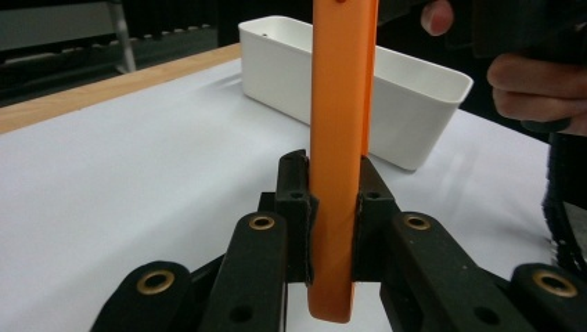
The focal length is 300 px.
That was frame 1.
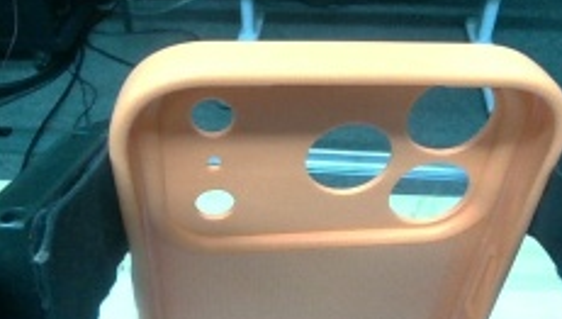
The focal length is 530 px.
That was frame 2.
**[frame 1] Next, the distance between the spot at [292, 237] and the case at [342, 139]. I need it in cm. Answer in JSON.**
{"result_cm": 3.0}

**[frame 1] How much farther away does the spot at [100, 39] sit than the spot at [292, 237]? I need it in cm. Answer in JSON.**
{"result_cm": 178.1}

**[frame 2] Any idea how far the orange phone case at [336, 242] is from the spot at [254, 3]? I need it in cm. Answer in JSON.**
{"result_cm": 162.3}

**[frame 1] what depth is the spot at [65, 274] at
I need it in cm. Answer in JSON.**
{"result_cm": 20.7}

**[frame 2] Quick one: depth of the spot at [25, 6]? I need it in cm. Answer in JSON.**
{"result_cm": 141.4}

